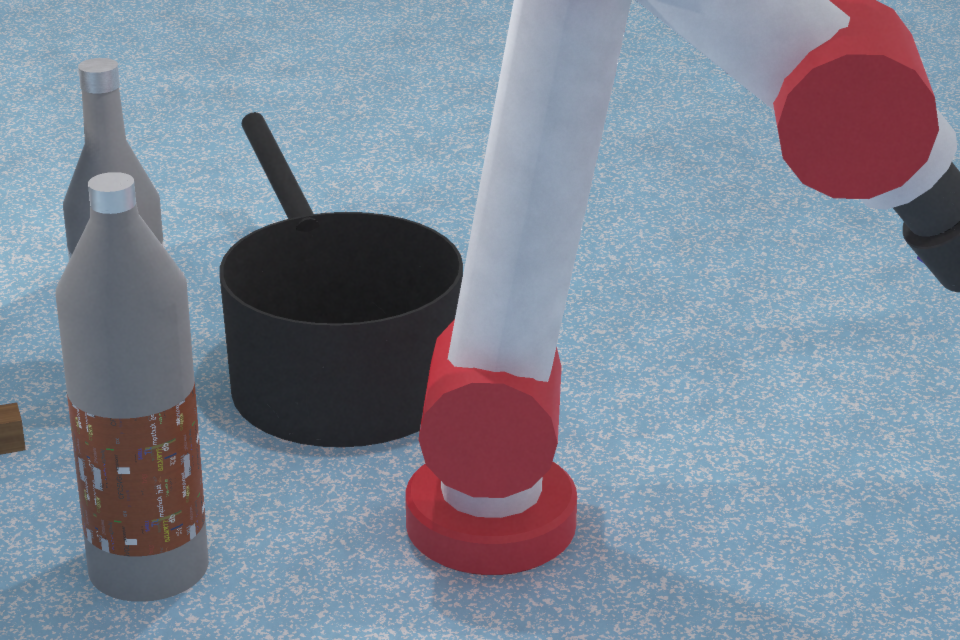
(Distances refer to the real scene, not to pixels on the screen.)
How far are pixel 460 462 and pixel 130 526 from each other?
0.236 m

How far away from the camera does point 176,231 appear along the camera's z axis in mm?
1894

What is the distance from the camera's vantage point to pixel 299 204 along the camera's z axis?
1.680m

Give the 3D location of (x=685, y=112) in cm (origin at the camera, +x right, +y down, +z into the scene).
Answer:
(23.0, -23.2, 215.7)

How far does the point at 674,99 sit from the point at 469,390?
0.925m

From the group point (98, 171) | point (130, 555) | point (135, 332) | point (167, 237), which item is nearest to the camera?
point (135, 332)

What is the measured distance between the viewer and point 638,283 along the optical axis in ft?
5.923

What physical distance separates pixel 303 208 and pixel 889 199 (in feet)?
1.973

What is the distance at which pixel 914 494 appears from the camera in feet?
4.938

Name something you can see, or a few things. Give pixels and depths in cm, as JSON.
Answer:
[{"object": "bottle", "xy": [132, 402], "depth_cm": 130.1}]

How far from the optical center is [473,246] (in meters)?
1.333

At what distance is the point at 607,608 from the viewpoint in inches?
54.27

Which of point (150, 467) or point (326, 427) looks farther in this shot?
point (326, 427)

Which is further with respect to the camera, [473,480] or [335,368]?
[335,368]

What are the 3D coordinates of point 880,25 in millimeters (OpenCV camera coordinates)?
(252, -185, 1212)

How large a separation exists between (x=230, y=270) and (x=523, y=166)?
1.358 feet

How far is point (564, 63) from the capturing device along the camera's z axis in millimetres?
1237

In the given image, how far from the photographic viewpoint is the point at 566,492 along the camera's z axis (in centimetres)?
144.4
